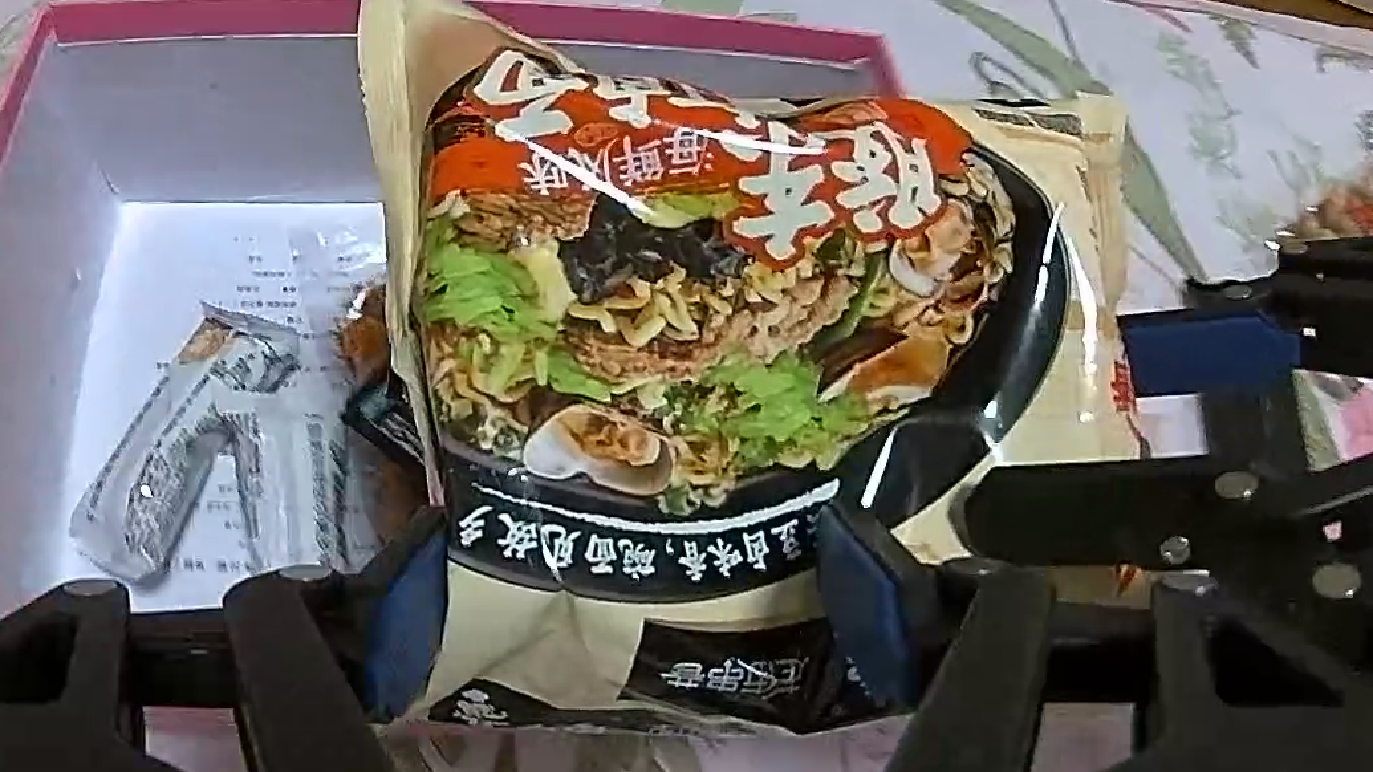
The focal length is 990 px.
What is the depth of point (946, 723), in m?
0.072
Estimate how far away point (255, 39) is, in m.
0.293
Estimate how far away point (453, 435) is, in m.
0.147
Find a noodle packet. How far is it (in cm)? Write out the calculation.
Location: (669, 315)
Opposite edges: (746, 102), (756, 728)
Apparent size = sqrt((756 - 746)^2 + (728 - 102)^2) = 626 px
True size ≈ 10.6 cm
Depth = focal length * true size / apparent size = 990 * 10.6 / 626 = 16.8 cm
